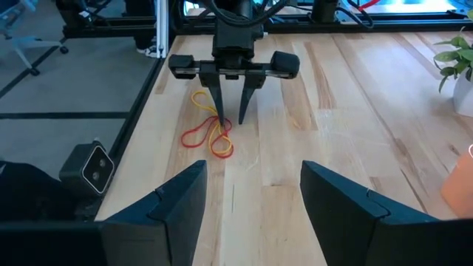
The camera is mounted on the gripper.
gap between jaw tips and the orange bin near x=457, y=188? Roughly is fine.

It's 27 centimetres.

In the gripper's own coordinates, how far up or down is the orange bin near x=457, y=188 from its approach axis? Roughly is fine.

It's 9 centimetres down.

